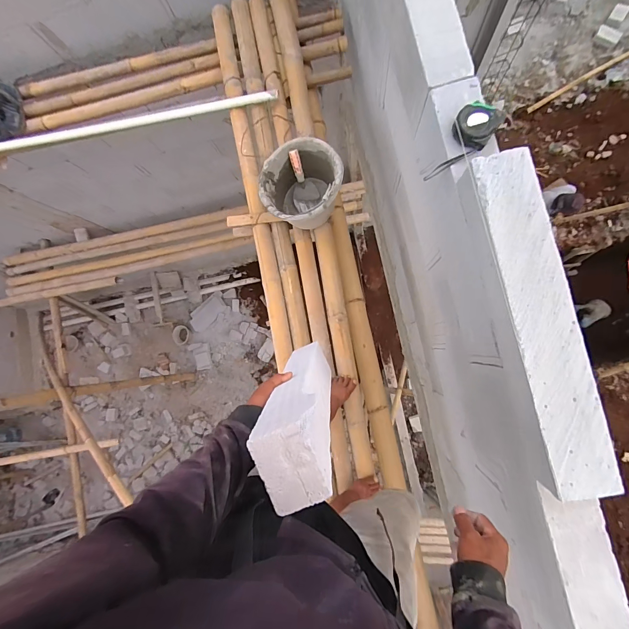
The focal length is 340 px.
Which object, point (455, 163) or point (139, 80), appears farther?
point (139, 80)

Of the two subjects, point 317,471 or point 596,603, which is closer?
point 317,471

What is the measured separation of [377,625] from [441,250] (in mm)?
794

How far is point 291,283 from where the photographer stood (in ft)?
4.134

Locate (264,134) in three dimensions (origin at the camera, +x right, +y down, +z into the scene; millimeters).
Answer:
(-193, -693, 1294)

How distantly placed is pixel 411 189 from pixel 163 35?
1.470 meters

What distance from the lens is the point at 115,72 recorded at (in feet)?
4.786

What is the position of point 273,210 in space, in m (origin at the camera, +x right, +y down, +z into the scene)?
(-0.130, -0.329, 1.061)

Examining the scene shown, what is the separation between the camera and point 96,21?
1.452 meters

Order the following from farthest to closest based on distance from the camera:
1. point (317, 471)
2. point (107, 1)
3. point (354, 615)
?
point (107, 1)
point (317, 471)
point (354, 615)

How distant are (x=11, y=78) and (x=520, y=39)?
2.814 meters

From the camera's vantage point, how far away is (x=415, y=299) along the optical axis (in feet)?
4.330

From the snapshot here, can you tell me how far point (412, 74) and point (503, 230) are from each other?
0.489 m

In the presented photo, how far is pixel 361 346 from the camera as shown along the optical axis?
4.232 feet

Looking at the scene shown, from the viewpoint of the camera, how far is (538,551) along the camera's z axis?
0.668m

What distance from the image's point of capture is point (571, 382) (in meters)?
0.547

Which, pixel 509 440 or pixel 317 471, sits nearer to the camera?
pixel 317 471

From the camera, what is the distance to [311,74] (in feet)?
4.367

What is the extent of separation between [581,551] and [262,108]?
60.67 inches

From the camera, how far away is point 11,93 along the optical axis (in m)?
1.438

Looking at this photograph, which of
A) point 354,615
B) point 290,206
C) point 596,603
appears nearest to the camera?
point 354,615

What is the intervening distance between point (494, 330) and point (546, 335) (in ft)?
0.312

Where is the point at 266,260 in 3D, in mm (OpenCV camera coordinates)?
(-180, -201, 1253)
